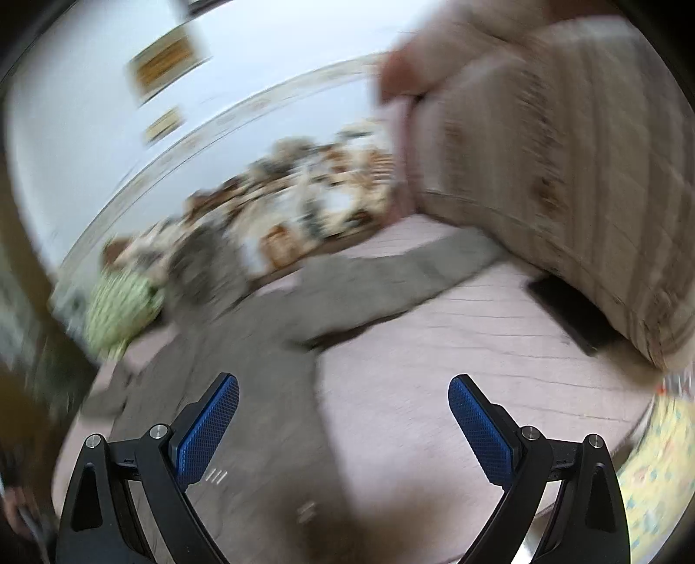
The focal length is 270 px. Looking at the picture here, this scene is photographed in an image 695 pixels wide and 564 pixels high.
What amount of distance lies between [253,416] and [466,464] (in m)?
0.244

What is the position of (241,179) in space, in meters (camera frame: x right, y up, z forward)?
(-0.329, 0.390, 0.762)

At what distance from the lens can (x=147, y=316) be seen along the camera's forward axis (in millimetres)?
698

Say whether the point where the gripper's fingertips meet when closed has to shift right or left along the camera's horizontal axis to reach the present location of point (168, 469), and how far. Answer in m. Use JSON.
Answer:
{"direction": "left", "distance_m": 0.048}

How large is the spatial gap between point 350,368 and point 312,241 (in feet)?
1.357

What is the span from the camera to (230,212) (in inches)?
28.55

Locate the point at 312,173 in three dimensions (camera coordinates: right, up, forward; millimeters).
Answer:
(-91, 368, 719)

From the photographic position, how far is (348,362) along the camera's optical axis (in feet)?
1.201

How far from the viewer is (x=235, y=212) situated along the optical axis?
0.721 metres

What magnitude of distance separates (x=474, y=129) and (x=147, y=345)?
1068 millimetres

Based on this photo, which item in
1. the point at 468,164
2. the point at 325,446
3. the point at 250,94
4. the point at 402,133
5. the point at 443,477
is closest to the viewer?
the point at 443,477

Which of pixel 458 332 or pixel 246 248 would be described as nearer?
pixel 458 332

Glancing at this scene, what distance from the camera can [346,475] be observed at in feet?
0.740

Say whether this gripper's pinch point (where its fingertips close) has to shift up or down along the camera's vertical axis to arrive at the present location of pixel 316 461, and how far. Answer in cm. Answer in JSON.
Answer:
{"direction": "down", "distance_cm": 12.2}

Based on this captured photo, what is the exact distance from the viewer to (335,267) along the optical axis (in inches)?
18.40

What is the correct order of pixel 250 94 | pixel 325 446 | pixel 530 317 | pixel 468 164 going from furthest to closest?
pixel 250 94, pixel 468 164, pixel 530 317, pixel 325 446

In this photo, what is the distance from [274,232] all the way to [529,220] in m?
0.601

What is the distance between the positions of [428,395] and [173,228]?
945 mm

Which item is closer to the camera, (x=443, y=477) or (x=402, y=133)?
(x=443, y=477)

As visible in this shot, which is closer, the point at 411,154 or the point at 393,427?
the point at 393,427

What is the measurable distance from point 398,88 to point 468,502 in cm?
90.8

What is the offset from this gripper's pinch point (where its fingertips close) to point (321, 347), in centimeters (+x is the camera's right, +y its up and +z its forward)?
(-3.5, -3.9, 28.5)

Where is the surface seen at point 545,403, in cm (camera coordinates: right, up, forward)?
(19.8, -10.2, 18.9)

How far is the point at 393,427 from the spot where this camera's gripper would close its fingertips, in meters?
0.165

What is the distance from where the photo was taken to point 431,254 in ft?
1.524

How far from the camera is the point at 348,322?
0.384 m

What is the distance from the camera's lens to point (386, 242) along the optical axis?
65.7 cm
